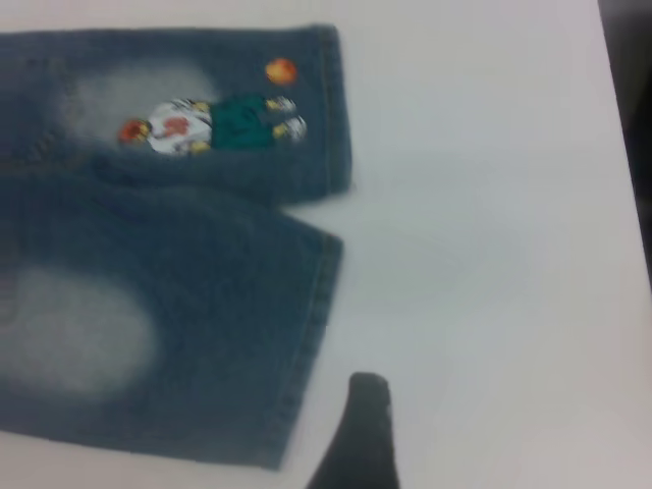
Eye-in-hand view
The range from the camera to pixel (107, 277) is 20.2 inches.
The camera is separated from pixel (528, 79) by 22.4 inches.
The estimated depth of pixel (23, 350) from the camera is 19.3 inches.
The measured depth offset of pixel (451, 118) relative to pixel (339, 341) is 3.2 inches.
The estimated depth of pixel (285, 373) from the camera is 18.4 inches.
